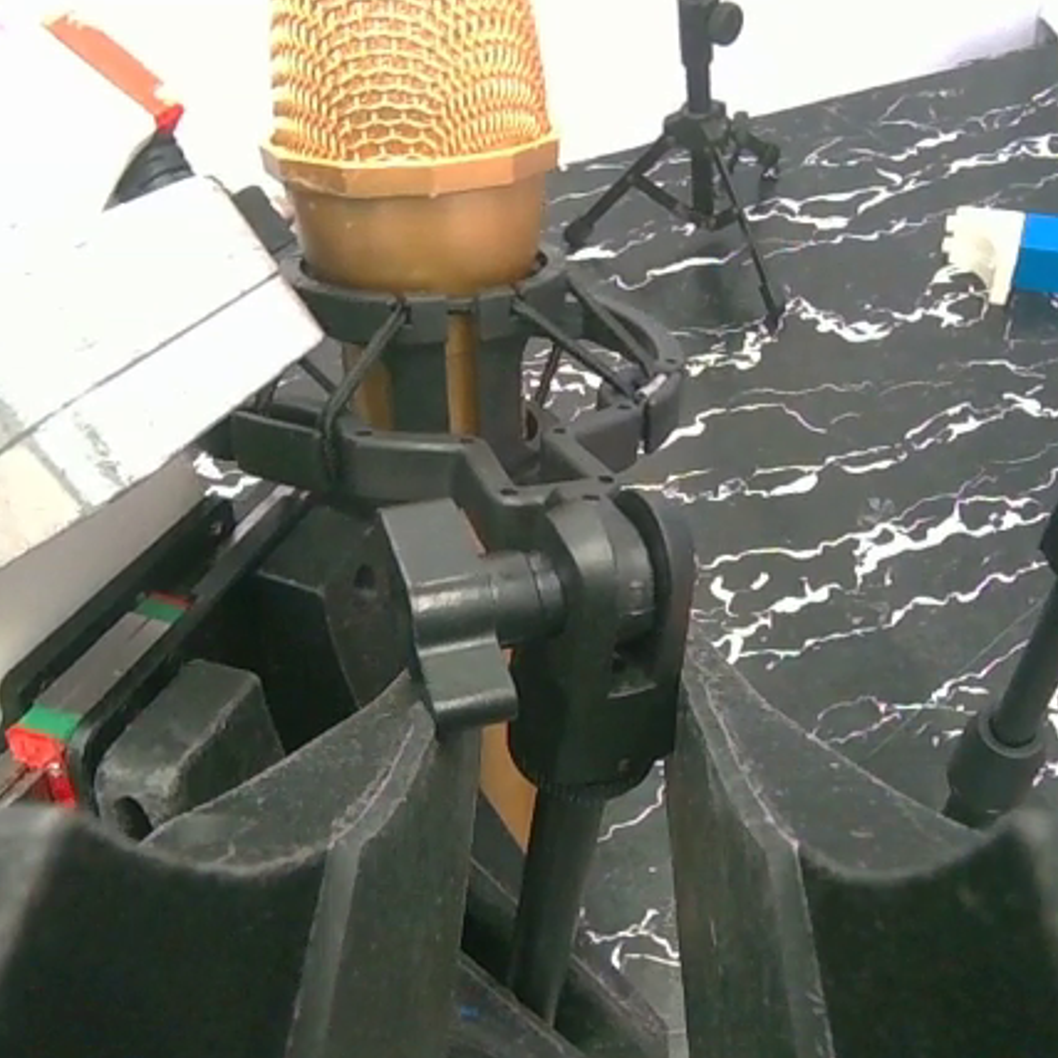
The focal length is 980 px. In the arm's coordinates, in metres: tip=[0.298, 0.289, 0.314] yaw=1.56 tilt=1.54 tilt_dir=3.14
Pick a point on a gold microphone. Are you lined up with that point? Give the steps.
Gold microphone: pixel (412, 152)
Spot straight below the gripper: (571, 649)
Offset right in the picture ≈ -0.018 m
Offset up in the picture ≈ 0.055 m
Picture right, in the arm's axes = (cos(yaw), sin(yaw)) = (cos(1.56), sin(1.56)) = (0.011, 1.000)
Picture up, in the arm's axes = (-sin(yaw), cos(yaw)) = (-1.000, 0.011)
Move = offset right × picture right + offset up × picture up = -0.018 × (0.011, 1.000) + 0.055 × (-1.000, 0.011) = (-0.055, -0.017) m
Goal = tip + move = (0.298, 0.289) + (-0.055, -0.017) = (0.243, 0.272) m
Length of the move = √((-0.055)² + (-0.017)²) = 0.058 m
Lined up (within 0.02 m)? 0.058 ≥ 0.02, so no
